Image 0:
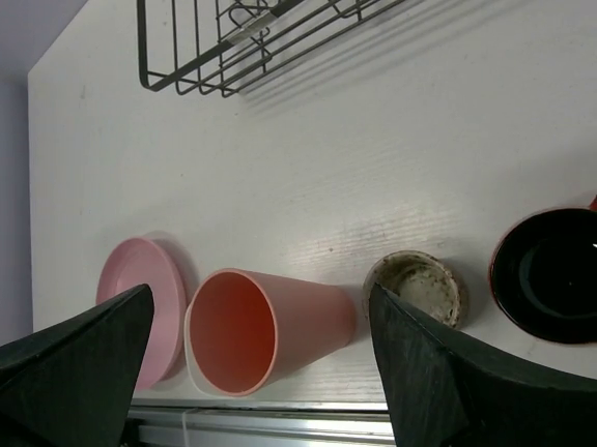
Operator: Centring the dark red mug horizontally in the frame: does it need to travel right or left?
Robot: Left.
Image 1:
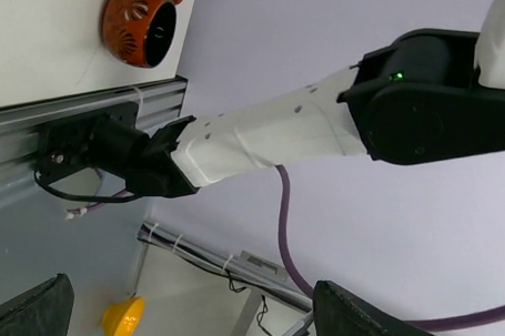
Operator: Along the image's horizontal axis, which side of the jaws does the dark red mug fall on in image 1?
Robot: Left.
